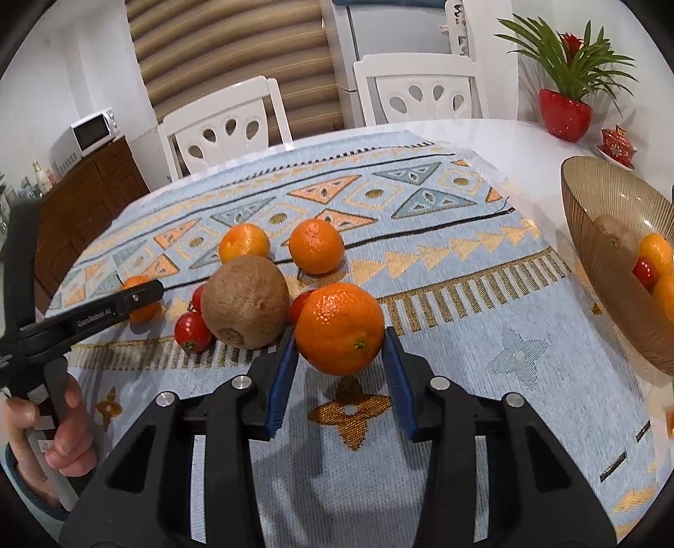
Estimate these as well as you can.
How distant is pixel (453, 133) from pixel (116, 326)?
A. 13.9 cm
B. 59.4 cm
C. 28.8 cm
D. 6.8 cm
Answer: B
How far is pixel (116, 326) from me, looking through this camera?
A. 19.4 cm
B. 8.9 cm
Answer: A
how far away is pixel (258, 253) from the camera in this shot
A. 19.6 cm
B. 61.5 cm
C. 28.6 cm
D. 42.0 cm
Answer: A
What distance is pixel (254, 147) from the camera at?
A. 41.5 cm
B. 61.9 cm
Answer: B
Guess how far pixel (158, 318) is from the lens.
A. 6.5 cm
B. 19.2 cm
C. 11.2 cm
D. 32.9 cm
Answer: B
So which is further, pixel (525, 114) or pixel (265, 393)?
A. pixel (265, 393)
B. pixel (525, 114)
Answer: B
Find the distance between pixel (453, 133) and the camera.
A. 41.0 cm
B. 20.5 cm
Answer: A
